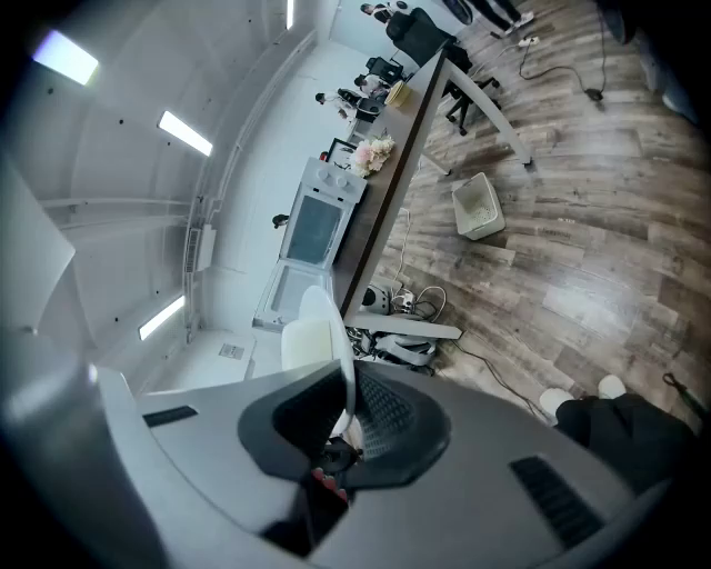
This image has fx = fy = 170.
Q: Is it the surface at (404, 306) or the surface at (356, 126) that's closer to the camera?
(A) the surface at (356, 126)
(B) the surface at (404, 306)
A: B
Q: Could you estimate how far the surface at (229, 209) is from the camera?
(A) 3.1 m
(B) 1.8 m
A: A
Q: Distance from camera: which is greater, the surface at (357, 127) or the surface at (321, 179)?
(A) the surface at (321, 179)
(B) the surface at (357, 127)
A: B
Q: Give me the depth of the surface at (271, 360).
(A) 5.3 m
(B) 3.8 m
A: B
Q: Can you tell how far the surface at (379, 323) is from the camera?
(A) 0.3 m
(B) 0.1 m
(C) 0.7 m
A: C
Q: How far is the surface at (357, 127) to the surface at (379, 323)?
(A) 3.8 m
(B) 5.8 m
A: A
